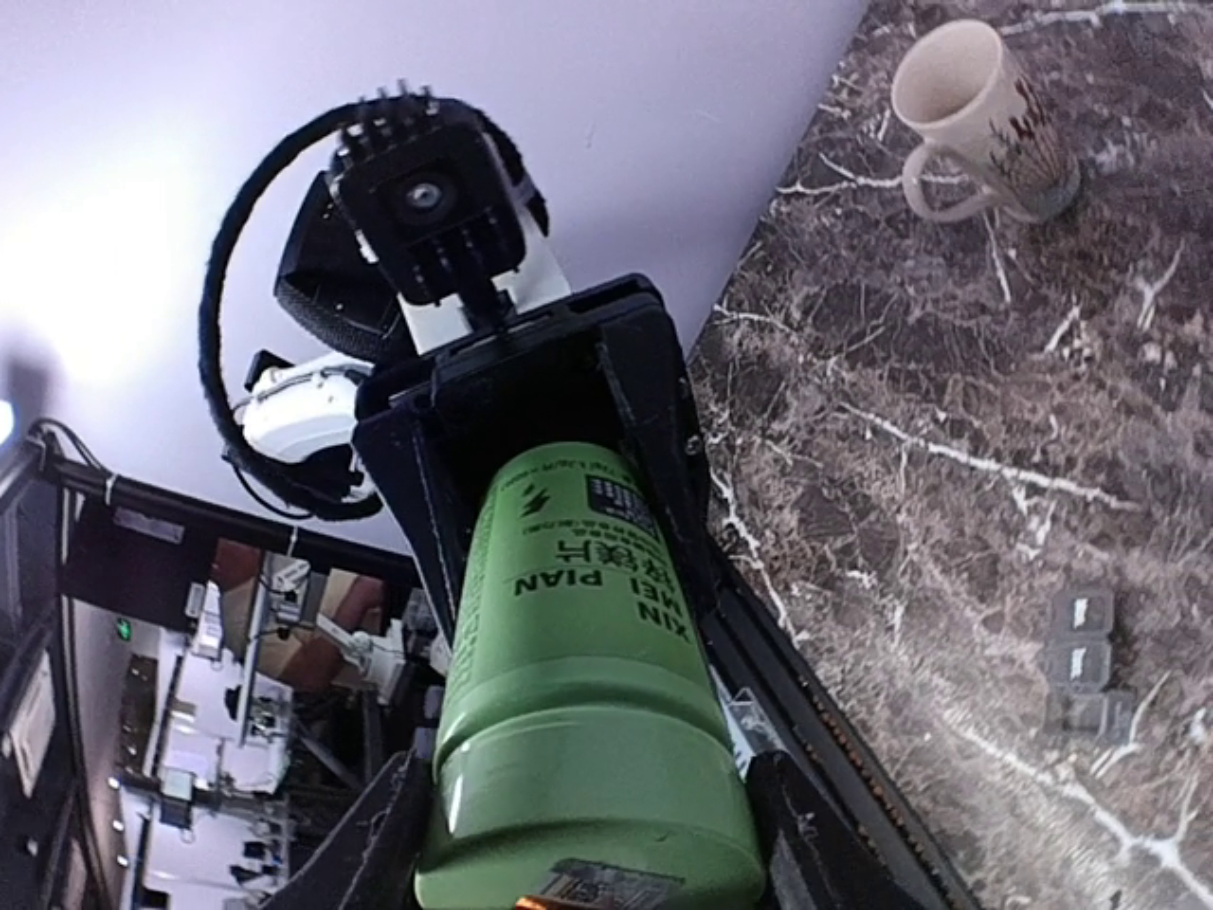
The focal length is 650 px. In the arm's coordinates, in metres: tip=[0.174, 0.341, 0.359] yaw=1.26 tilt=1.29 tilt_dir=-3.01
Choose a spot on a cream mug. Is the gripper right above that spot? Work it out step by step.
Cream mug: pixel (982, 118)
Going straight down, the gripper lands at: (590, 786)
Error right in the picture ≈ 0.110 m
Error up in the picture ≈ 0.334 m
Picture right, in the arm's axes = (cos(yaw), sin(yaw)) = (cos(1.26), sin(1.26)) = (0.306, 0.952)
Picture up, in the arm's axes = (-sin(yaw), cos(yaw)) = (-0.952, 0.306)
Move = error right * picture right + error up * picture up = 0.110 * (0.306, 0.952) + 0.334 * (-0.952, 0.306) = (-0.284, 0.207) m
New position = tip + move = (0.174, 0.341) + (-0.284, 0.207) = (-0.110, 0.548) m
Distance to move = sqrt((-0.284)^2 + 0.207^2) = 0.351 m
Lined up (within 0.02 m)? 0.351 >= 0.02, so no
